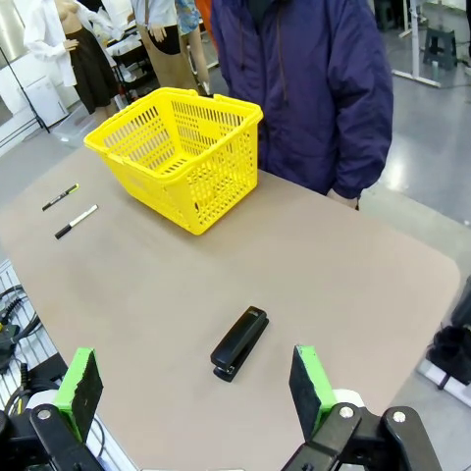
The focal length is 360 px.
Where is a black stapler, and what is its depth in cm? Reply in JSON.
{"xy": [228, 357], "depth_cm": 48.6}
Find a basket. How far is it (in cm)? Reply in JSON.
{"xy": [181, 149], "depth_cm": 93.2}
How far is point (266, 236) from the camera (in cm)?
67.4
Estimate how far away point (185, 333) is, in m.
0.589
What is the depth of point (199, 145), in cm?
86.5
